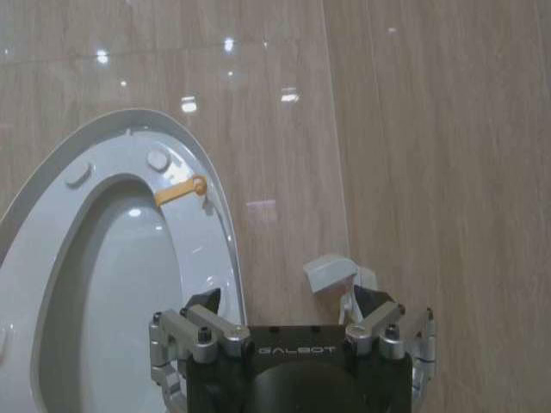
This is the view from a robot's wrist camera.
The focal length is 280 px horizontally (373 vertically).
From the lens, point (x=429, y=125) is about 43.0 centimetres away.
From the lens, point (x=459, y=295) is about 39.7 centimetres away.
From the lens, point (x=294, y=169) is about 76.1 centimetres away.
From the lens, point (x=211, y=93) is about 76.6 centimetres away.
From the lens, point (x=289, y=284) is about 71.9 centimetres away.
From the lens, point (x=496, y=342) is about 34.0 centimetres away.
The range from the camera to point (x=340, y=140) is 78.5 centimetres.
